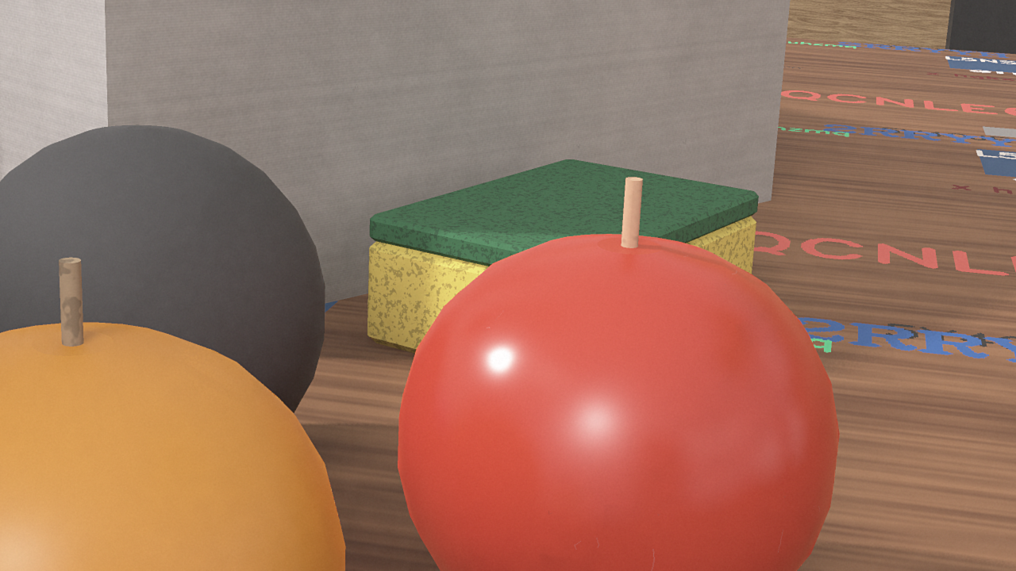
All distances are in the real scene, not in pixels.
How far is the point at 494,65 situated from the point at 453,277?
0.094m

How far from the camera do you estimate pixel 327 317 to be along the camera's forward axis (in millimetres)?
395

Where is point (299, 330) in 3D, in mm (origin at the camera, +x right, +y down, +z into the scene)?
(-36, 8, 273)

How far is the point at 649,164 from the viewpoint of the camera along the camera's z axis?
19.32 inches

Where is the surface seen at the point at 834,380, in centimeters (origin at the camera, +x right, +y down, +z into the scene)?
(7.6, 2.2, 36.7)

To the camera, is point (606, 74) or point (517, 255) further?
point (606, 74)

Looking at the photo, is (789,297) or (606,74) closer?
(789,297)

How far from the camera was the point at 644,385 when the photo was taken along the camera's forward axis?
211 mm

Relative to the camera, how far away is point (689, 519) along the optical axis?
211 millimetres

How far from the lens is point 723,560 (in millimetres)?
215

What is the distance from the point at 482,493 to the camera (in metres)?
0.216

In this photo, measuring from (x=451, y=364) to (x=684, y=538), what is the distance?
41 mm

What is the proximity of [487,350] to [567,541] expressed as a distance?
0.029 metres

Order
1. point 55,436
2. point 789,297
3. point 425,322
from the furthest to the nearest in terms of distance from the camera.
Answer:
point 789,297 → point 425,322 → point 55,436

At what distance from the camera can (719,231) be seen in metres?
0.397

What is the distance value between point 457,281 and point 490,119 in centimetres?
9.0

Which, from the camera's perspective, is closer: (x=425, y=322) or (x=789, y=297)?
(x=425, y=322)

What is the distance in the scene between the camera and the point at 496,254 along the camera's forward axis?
1.150 ft

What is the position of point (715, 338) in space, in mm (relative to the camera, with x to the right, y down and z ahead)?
(29, 7, 217)

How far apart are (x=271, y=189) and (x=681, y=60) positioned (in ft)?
0.779

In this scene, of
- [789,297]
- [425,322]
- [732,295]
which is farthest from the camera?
[789,297]

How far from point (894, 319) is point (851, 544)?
0.145 metres

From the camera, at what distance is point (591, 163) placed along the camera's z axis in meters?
0.436
